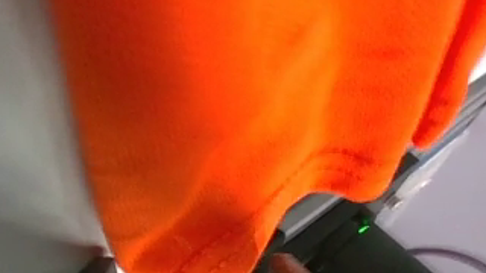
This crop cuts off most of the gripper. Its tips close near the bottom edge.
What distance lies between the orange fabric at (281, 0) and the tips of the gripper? 6.8 cm
